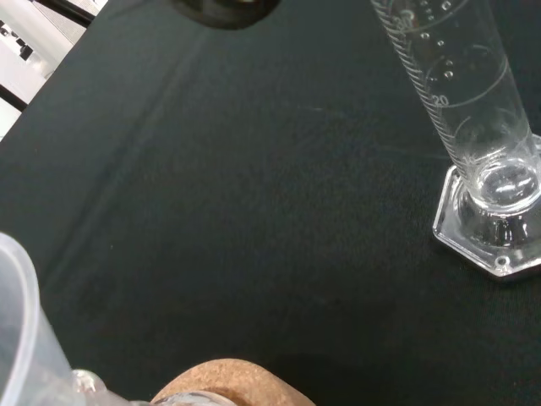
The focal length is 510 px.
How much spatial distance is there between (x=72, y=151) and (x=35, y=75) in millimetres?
2865

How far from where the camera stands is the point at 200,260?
27.8 cm

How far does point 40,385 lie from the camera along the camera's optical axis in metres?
0.097

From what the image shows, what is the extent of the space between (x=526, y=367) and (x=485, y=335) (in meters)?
0.016

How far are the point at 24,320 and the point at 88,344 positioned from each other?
0.683ft

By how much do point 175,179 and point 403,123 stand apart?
0.501 ft

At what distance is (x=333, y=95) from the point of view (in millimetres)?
301

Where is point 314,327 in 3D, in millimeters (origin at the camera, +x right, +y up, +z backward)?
(18, -52, -216)

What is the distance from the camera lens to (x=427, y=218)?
0.218 meters

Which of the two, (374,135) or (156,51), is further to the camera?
(156,51)

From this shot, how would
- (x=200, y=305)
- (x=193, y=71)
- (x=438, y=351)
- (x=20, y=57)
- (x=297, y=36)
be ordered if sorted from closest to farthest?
(x=438, y=351) < (x=200, y=305) < (x=297, y=36) < (x=193, y=71) < (x=20, y=57)

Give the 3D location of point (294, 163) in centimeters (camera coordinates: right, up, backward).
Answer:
(1.2, 2.2, -28.3)

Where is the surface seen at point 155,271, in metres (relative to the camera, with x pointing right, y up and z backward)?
(-0.067, -0.038, -0.293)

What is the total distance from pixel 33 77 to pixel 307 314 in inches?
123.35

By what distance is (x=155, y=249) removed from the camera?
0.997 feet

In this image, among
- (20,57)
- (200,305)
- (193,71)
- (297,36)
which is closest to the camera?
(200,305)

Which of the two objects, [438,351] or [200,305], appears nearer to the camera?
[438,351]

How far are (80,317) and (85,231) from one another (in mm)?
73

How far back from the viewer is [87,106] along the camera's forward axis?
48.2 cm

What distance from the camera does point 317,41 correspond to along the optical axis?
343mm

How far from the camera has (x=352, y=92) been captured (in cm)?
29.3

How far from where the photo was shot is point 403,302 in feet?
0.662

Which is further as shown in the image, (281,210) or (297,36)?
(297,36)
